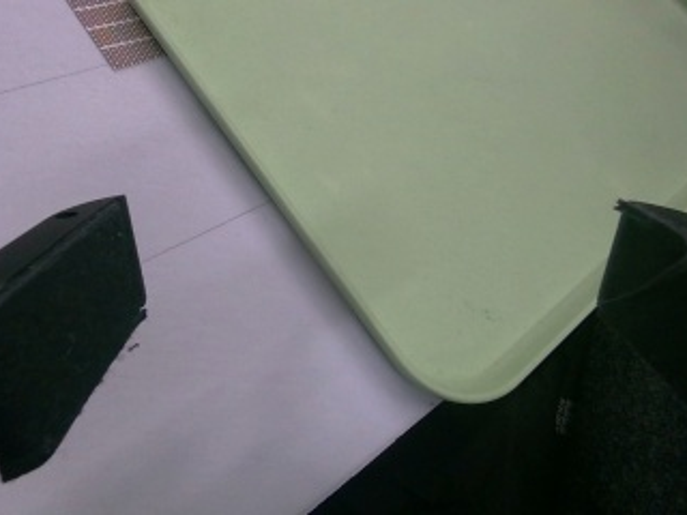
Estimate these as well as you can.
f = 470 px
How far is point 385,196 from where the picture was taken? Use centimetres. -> Around 21.2 centimetres
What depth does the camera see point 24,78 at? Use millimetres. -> Around 190 millimetres
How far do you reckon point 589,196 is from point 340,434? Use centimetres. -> Around 18.2 centimetres
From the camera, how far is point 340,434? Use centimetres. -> Around 16.6 centimetres
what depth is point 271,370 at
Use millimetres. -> Around 169 millimetres
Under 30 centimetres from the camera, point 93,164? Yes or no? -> Yes
